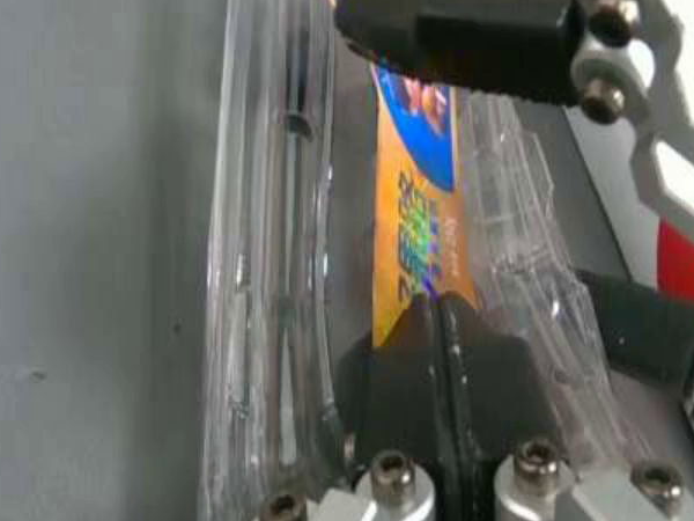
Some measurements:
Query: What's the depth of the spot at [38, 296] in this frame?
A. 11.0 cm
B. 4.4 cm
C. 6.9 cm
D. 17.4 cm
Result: A.
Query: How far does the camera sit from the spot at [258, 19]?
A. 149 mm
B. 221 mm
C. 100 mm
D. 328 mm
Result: A.
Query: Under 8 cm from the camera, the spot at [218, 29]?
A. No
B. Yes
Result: A.
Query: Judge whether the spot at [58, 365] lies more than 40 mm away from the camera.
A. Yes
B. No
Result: A.
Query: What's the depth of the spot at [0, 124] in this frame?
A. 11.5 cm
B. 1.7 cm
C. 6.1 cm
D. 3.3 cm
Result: A.
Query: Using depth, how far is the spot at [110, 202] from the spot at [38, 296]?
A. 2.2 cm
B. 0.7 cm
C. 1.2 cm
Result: A.
